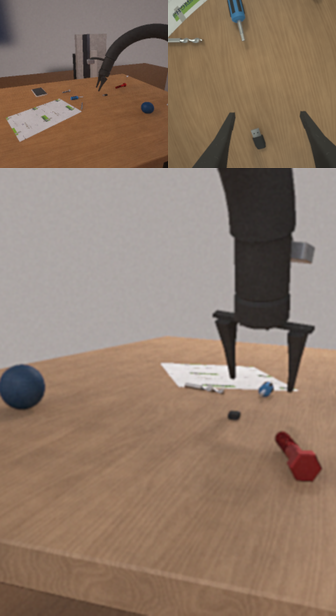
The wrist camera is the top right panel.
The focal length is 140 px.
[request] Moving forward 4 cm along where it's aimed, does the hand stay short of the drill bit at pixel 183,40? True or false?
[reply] True.
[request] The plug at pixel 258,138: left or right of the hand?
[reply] left
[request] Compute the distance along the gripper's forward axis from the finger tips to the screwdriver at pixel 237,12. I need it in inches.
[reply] 2.9
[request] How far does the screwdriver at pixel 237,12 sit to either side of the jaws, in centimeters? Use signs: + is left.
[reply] 4.0
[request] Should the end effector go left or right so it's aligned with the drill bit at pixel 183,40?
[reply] left
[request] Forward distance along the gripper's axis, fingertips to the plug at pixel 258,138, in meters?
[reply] 0.013
